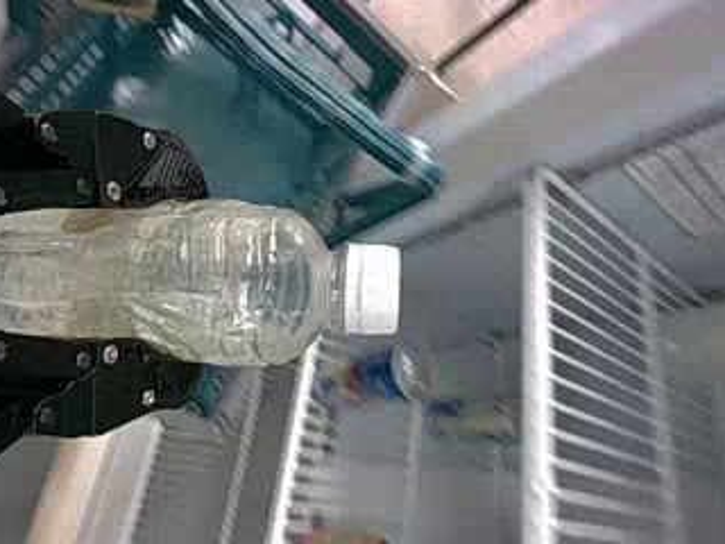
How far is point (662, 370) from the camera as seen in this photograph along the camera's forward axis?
414 millimetres

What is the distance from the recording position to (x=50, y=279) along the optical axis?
0.495 ft

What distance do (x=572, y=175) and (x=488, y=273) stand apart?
0.620 feet

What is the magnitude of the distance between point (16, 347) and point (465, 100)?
330mm

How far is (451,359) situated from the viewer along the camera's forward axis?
78.1 cm

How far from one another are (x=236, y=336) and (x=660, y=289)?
457 millimetres

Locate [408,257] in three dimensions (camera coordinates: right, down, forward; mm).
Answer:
(51, -16, 544)

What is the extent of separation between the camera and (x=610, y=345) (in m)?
0.371

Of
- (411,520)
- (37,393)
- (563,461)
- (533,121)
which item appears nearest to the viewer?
(37,393)

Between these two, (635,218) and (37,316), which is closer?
(37,316)

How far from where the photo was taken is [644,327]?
0.419 metres

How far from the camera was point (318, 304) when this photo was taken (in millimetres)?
150

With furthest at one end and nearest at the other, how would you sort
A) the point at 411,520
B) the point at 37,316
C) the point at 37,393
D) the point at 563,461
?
the point at 411,520 > the point at 563,461 > the point at 37,316 > the point at 37,393

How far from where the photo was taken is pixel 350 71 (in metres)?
0.412

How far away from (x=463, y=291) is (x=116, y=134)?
506 mm

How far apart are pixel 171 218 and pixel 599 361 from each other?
1.033 feet

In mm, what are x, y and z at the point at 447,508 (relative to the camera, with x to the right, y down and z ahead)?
(106, 296, 613)

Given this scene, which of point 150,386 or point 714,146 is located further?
point 714,146

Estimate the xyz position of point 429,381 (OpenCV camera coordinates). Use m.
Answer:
(0.062, 0.101, 0.454)

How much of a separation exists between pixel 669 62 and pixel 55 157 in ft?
1.027

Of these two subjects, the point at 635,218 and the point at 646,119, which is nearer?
the point at 646,119

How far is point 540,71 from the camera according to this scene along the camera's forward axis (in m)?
0.314

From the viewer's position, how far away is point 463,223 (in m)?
0.463
